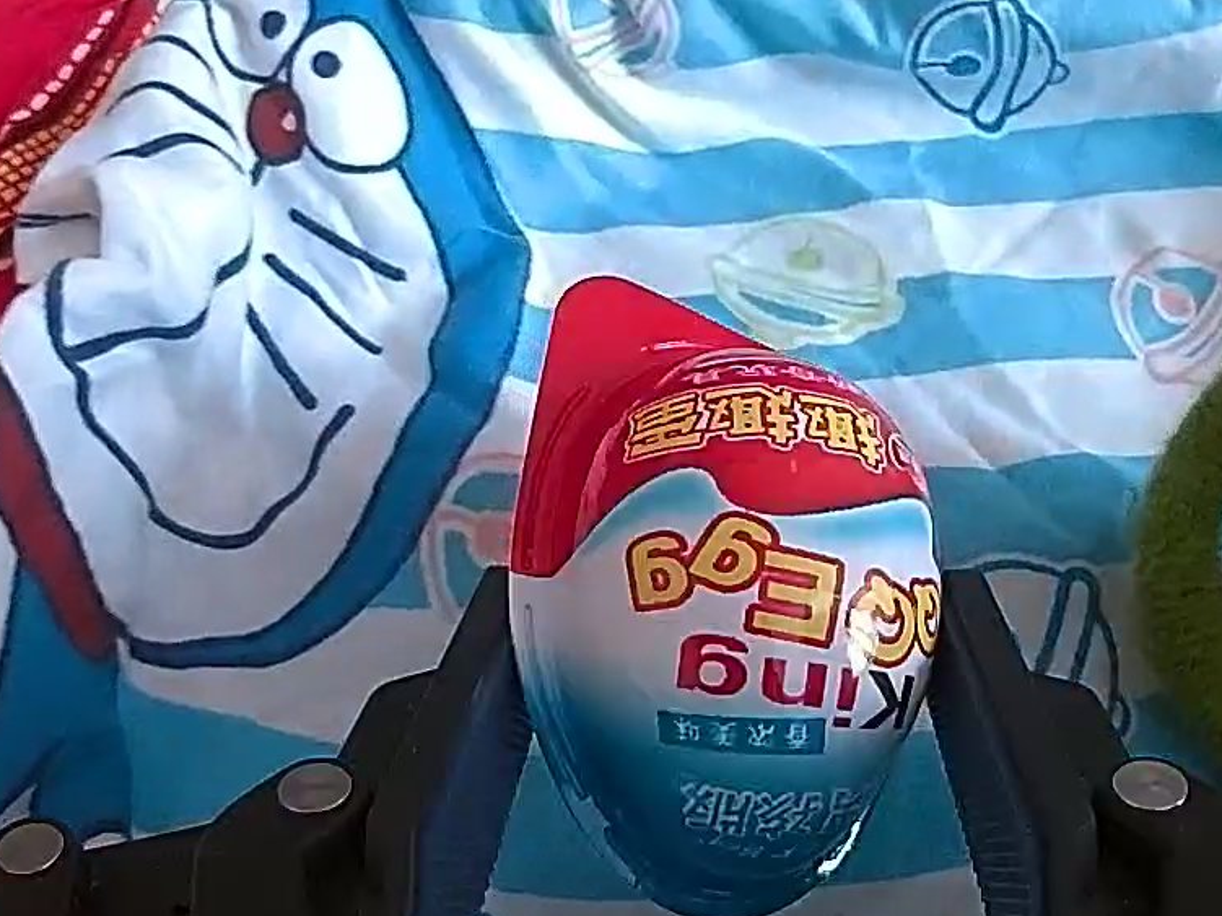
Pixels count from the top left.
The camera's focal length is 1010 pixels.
### Image-space vertical direction needed to move the egg onto the cartoon cloth @ <1024, 161>: up or down?
up

### The cartoon cloth @ <1024, 161> is where the egg needs to go. Does it have to move closer to the camera or farther from the camera?
farther

### Would a person carrying the egg over to the cartoon cloth @ <1024, 161> have to move it toward the right or the left side of the photo?
right

### Is the egg narrow enough to fit between fingers with a 5.7 cm opening? Write 1 for yes and 0 for no.
1

